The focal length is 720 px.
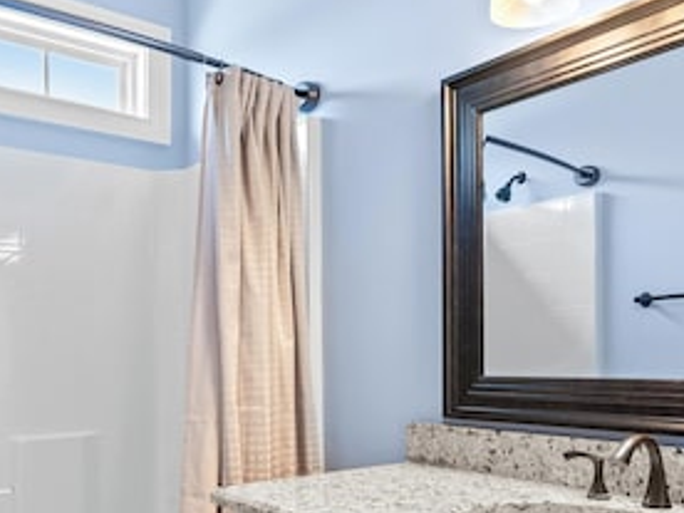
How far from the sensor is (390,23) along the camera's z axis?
2.01 meters

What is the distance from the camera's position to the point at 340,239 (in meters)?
2.09

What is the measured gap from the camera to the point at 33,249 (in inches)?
98.4

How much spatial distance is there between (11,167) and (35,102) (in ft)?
1.09

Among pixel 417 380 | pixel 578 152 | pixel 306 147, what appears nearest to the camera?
pixel 578 152

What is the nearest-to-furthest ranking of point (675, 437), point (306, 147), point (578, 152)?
point (675, 437) < point (578, 152) < point (306, 147)

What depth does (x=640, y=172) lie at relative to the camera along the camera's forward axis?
140cm

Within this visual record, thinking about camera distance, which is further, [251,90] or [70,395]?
[70,395]

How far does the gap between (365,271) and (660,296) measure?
0.86 metres

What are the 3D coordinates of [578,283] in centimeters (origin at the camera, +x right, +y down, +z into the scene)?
(49, 6, 147)

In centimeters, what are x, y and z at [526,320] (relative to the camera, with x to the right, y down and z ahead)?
(41, 15, 155)

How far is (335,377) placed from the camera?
204 cm

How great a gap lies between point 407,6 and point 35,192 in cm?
140

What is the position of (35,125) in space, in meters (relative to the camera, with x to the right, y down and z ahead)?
(-1.09, -0.45, 2.71)

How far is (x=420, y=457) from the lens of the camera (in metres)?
1.69

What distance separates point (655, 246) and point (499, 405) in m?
0.48

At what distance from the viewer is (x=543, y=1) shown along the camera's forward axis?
1503mm

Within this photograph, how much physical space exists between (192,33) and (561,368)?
7.18ft

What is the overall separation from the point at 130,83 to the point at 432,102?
162 centimetres

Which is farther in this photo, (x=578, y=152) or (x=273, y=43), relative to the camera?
(x=273, y=43)

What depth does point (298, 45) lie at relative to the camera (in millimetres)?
2365

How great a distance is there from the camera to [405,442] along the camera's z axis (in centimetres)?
178

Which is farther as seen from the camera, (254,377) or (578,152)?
(254,377)
